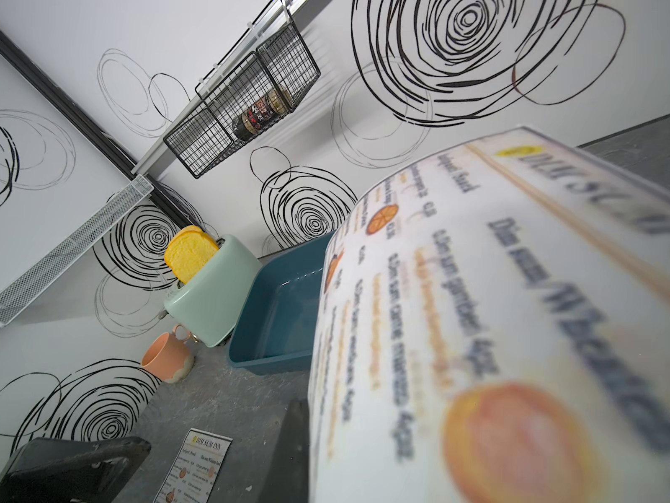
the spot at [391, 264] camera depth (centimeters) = 9.0
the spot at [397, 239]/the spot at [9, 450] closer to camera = spot at [397, 239]
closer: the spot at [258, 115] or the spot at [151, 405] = spot at [258, 115]
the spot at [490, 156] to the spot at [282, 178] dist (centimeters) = 67.6
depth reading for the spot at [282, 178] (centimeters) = 73.6
